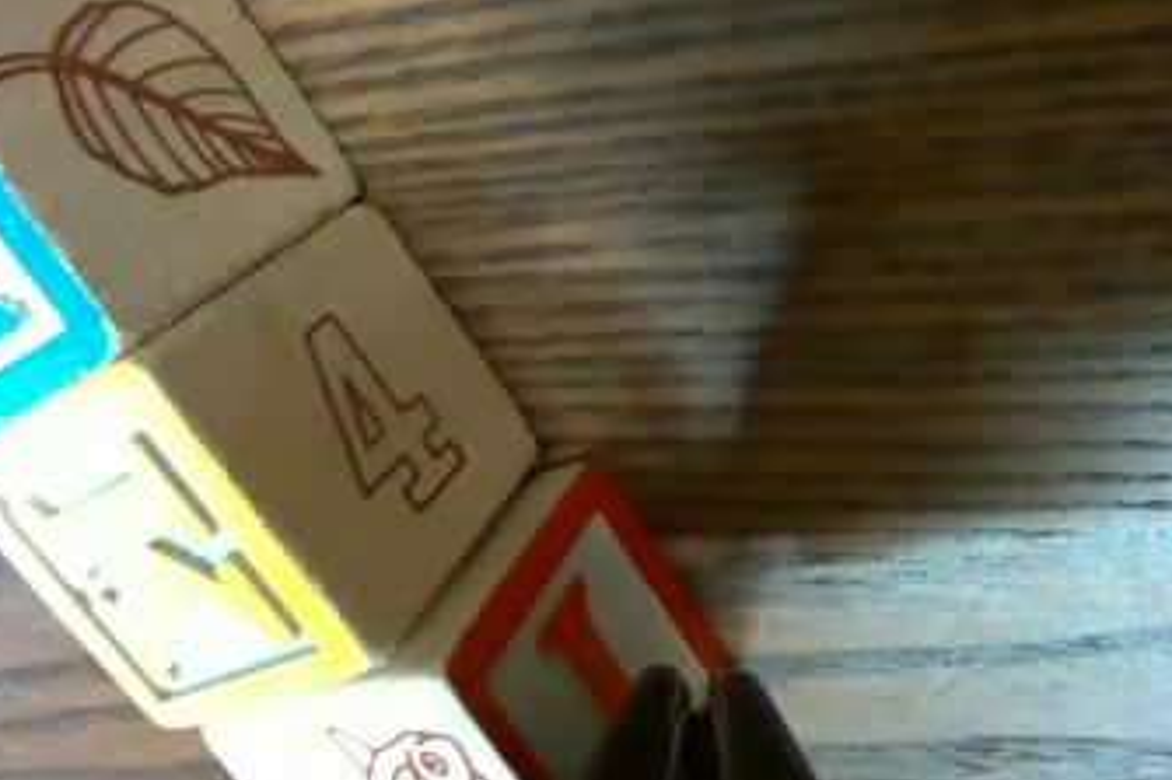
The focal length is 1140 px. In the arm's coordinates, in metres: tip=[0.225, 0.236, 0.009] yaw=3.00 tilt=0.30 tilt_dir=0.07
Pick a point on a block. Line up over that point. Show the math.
Block: at (15, 148)
Going straight down, the gripper lands at: (751, 581)
Error right in the picture ≈ -0.046 m
Error up in the picture ≈ 0.048 m
Picture right, in the arm's axes = (cos(yaw), sin(yaw)) = (cos(3.00), sin(3.00)) = (-0.990, 0.141)
Picture up, in the arm's axes = (-sin(yaw), cos(yaw)) = (-0.141, -0.990)
Move = error right × picture right + error up × picture up = -0.046 × (-0.990, 0.141) + 0.048 × (-0.141, -0.990) = (0.039, -0.054) m
Goal = tip + move = (0.225, 0.236) + (0.039, -0.054) = (0.264, 0.182) m
Length of the move = √(0.039² + (-0.054)²) = 0.067 m
Already lined up (within 0.02 m)? 0.067 ≥ 0.02, so no
